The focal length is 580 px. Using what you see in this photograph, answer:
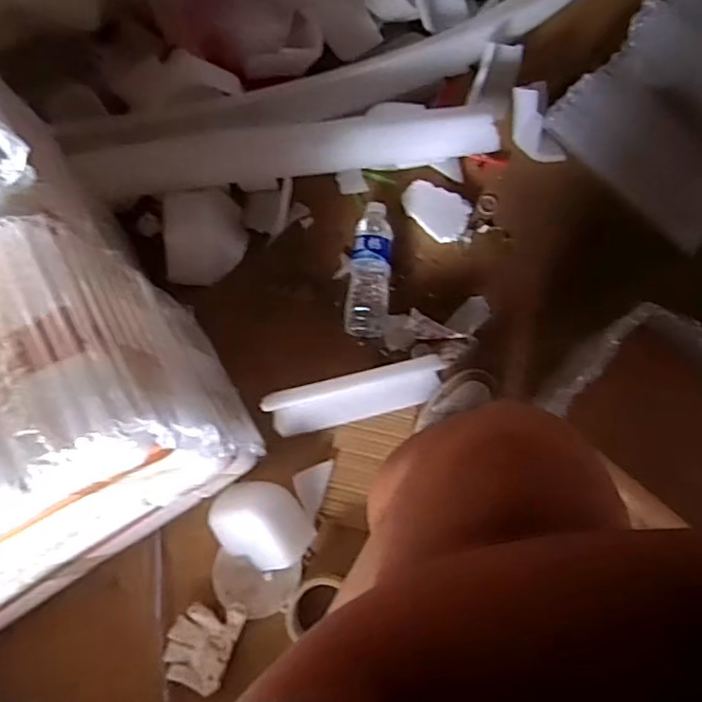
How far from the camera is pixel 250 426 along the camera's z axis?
32.41 inches

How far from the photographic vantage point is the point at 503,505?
13.24 inches

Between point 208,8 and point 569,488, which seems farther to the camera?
point 208,8

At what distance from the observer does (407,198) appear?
37.66 inches

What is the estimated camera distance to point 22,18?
32.18 inches

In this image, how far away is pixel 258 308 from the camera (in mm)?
938

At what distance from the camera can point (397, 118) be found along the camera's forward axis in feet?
3.077

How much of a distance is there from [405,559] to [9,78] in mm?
896

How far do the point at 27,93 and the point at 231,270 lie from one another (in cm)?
39.3

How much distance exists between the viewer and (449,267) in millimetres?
910

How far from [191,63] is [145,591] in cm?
77.8

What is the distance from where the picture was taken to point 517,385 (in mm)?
881

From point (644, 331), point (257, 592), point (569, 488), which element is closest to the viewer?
point (569, 488)

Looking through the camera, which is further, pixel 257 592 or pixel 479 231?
pixel 479 231

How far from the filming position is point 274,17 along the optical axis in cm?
87.5

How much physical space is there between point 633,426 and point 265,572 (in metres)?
0.525

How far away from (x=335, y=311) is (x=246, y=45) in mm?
441

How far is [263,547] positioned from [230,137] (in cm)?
62.1

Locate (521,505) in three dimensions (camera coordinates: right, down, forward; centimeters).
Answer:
(9.8, 8.7, 33.2)

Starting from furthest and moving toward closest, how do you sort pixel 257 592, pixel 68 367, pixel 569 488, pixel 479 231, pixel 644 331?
pixel 479 231, pixel 257 592, pixel 644 331, pixel 68 367, pixel 569 488

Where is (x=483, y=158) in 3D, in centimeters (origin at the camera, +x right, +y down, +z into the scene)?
(23.1, -33.3, 96.4)

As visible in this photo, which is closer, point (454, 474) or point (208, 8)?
point (454, 474)

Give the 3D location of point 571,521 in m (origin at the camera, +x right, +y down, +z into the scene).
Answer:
(0.123, 0.094, 0.320)
